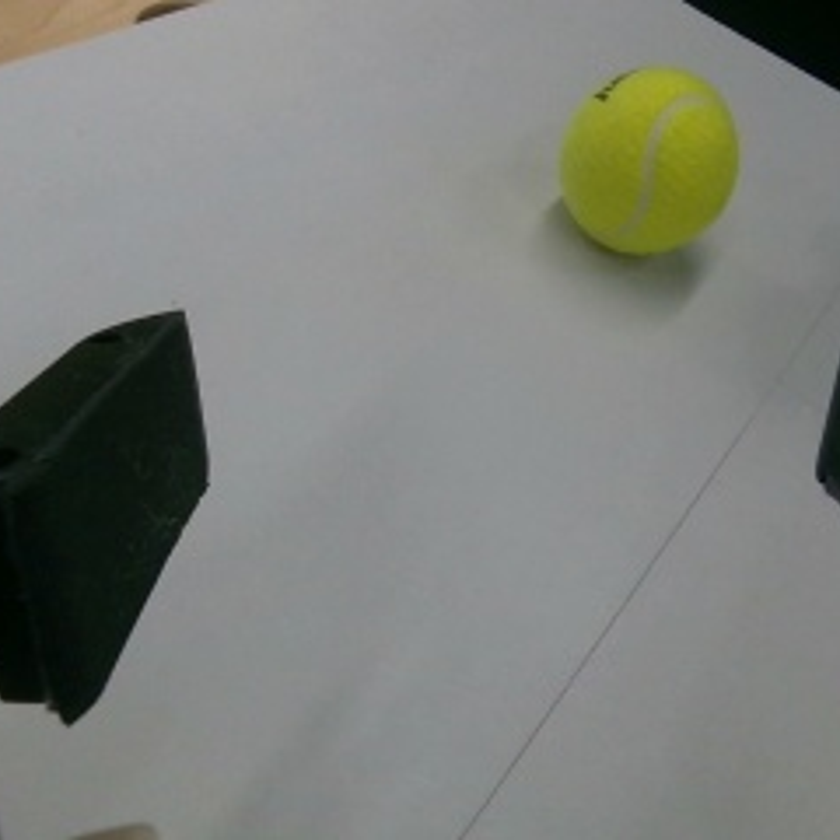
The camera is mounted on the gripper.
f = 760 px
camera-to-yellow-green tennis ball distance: 26 centimetres
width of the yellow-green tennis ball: 6 centimetres
